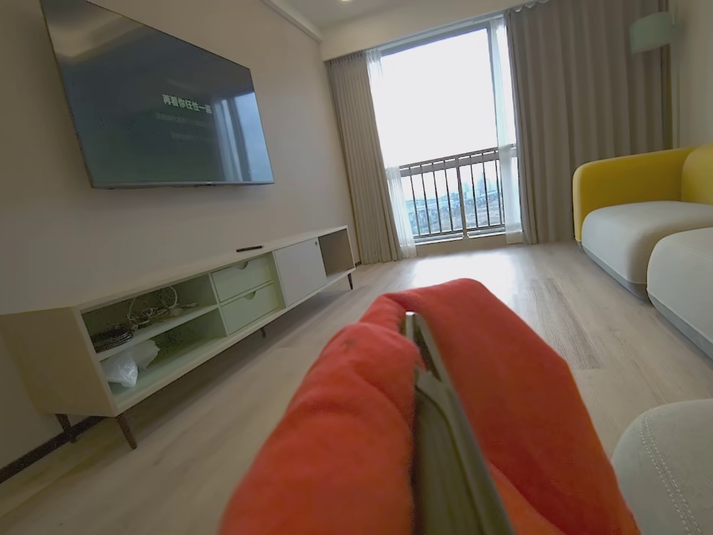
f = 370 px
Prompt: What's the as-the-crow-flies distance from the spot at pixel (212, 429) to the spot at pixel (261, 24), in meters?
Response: roughly 2.699 m

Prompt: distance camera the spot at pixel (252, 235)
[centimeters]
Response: I'd say 232.9 cm.

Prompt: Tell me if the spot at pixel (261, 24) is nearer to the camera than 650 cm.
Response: yes

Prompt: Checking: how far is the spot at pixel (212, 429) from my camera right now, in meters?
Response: Depth: 1.287 m.

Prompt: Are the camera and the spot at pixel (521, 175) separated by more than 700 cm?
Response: no

